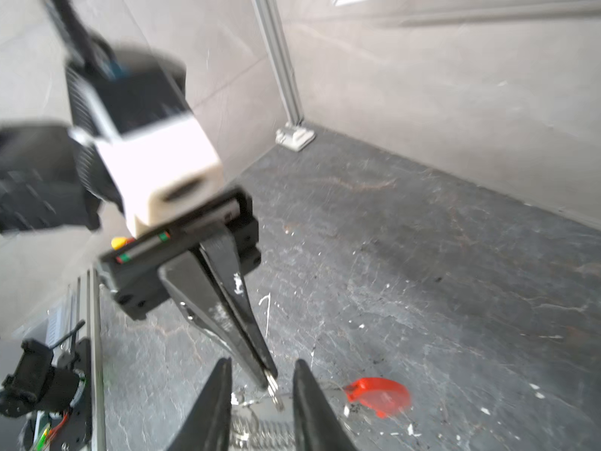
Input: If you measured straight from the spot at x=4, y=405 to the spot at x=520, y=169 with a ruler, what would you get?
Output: About 81 centimeters
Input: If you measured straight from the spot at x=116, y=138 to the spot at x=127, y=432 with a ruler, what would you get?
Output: About 48 centimeters
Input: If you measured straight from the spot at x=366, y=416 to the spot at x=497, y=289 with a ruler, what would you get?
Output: About 22 centimeters
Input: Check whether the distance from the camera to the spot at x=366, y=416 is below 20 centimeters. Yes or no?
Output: No
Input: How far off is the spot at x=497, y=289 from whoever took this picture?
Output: About 36 centimeters
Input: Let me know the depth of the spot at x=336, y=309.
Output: About 39 centimeters
